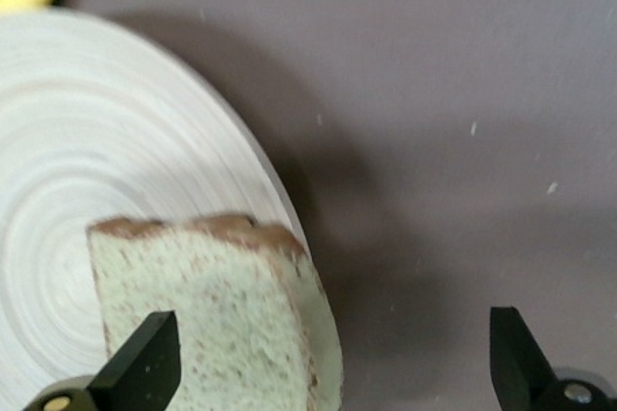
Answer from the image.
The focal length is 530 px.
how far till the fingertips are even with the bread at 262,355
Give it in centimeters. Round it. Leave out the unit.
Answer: 5
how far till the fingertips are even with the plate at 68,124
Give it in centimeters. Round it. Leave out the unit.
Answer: 13
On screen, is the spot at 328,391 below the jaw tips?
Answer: yes
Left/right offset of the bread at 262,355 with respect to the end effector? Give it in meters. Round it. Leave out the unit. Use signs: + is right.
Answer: -0.03
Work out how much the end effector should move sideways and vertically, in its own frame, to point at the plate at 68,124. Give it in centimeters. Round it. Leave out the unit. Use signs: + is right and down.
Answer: (-15, -5)
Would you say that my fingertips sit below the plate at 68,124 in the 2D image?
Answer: yes
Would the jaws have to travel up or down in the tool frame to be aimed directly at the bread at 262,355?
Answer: down
